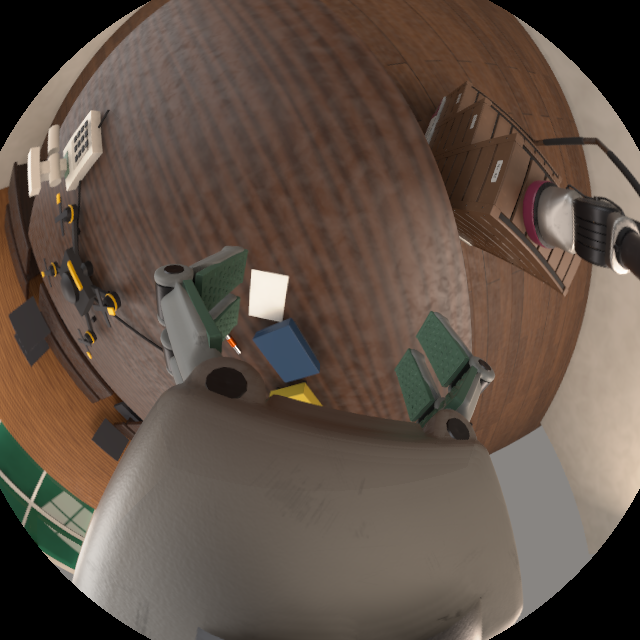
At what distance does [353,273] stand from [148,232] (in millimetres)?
625

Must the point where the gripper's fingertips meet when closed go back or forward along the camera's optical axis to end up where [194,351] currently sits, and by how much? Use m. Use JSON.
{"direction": "back", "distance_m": 0.082}

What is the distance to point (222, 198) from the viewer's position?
442 mm

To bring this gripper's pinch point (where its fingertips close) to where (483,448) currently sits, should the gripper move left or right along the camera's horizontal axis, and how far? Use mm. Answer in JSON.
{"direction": "right", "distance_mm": 34}

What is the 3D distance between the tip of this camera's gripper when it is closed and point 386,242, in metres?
0.42

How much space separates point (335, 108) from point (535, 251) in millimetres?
630

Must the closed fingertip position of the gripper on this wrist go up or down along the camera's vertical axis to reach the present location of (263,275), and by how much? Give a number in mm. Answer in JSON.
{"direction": "up", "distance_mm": 113}

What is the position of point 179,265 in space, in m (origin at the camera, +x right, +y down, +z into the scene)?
(-0.054, -0.021, 0.070)

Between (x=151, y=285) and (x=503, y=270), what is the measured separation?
6.729 feet

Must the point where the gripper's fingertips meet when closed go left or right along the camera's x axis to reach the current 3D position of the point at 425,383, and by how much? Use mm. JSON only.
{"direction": "right", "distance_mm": 52}

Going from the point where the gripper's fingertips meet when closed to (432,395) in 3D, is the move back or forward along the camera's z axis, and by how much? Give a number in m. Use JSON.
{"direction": "back", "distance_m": 0.028}

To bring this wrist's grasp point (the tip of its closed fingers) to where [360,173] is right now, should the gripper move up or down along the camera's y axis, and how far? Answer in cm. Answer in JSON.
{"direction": "up", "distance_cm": 32.4}

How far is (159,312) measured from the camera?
6.8cm

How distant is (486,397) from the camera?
1.90 metres

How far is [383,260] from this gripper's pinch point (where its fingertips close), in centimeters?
42.9

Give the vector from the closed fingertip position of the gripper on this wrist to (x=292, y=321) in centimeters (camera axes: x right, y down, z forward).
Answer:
(-8.0, 0.6, 44.5)

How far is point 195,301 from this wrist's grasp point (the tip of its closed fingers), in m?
0.08

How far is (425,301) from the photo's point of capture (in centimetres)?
55.1

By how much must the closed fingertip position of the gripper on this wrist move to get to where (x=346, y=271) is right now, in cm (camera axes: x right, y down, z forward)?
(5.9, -11.8, 39.7)

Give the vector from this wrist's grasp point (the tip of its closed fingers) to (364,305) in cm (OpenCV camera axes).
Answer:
(11.1, -3.7, 44.1)
